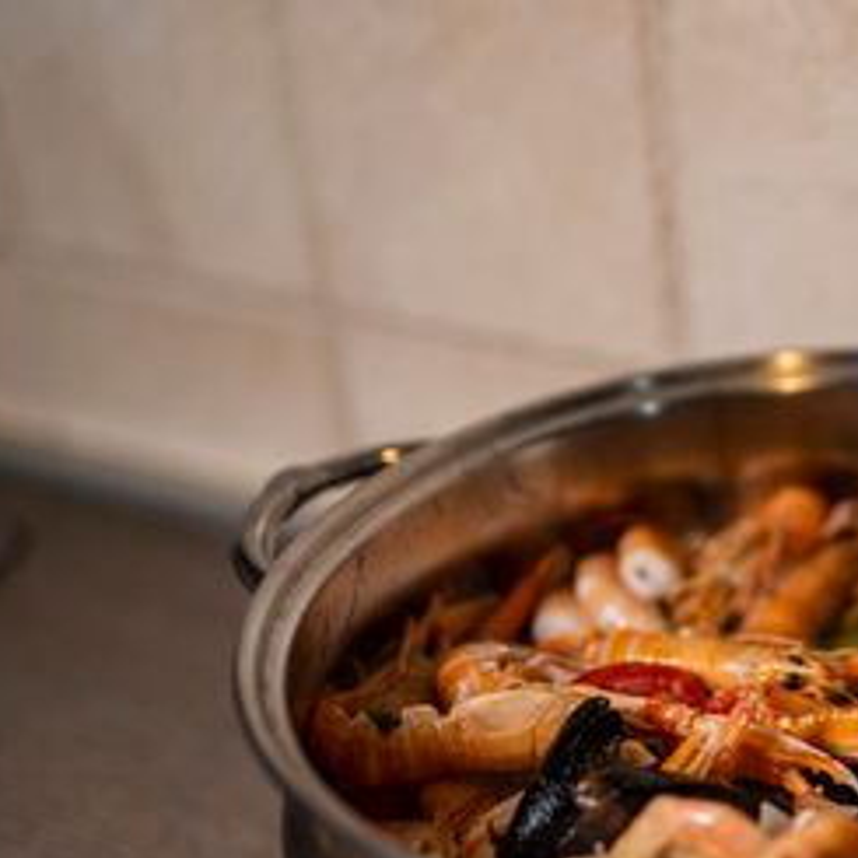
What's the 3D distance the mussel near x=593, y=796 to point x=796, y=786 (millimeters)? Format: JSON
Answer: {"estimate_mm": 64}
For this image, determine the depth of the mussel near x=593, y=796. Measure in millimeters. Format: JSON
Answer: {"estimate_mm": 840}
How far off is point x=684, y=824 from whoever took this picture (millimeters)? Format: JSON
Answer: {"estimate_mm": 809}
